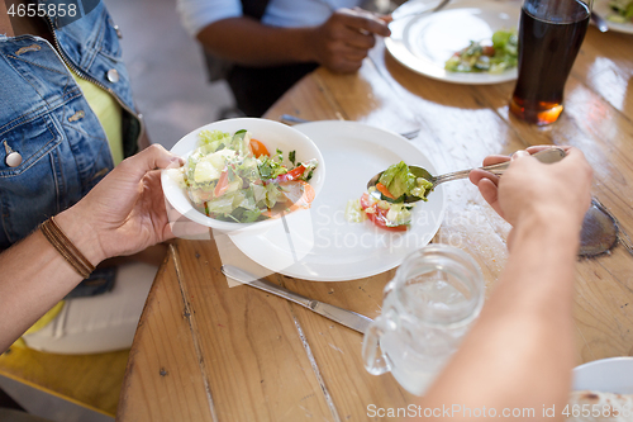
Length of the metal fork near (x=305, y=121)?
close to 19.0 centimeters

Depth-wise, the metal fork near (x=305, y=121) or the knife near (x=300, y=299): which comes first?
Going with the knife.

I'd like to know the width of the drinking glass near (x=424, y=316).
Somewhere near 7.8 centimeters.

Find the depth of the drinking glass near (x=424, y=316).
I'd estimate 46.0 centimeters.

